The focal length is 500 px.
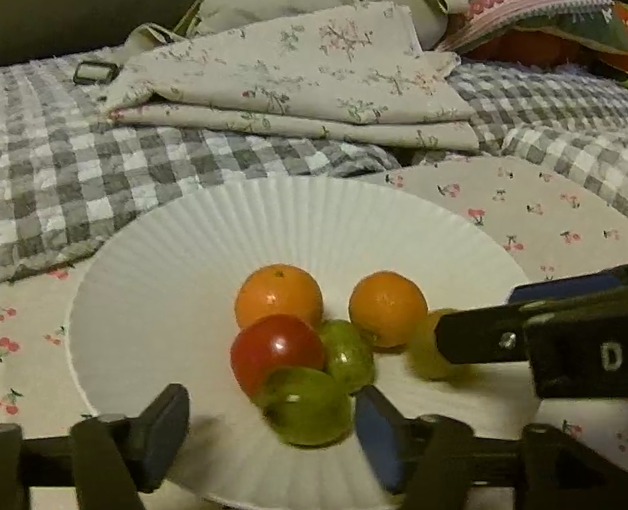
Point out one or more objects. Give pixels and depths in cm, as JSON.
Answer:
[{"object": "white ribbed plate", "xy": [173, 258], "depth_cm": 25.1}]

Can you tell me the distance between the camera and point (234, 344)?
7.60 inches

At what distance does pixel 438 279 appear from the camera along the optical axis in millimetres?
257

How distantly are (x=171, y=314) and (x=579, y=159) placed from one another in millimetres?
334

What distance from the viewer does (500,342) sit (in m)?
0.16

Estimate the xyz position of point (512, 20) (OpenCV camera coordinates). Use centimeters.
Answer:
(24.2, -28.1, 51.3)

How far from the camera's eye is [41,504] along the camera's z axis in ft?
0.51

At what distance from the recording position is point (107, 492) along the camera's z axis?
0.223ft

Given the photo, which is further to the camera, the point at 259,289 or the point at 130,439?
the point at 259,289

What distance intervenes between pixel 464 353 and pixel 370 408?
0.06m

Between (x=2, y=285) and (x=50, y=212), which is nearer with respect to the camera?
(x=2, y=285)

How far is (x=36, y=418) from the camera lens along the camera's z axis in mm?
191

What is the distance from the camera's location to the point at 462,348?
0.17 metres

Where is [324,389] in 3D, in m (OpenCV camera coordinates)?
(0.004, 0.047, 0.170)

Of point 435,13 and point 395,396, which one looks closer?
point 395,396

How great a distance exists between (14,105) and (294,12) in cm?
33.5

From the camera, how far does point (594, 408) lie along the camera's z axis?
211 millimetres

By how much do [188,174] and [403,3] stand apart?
0.35 metres
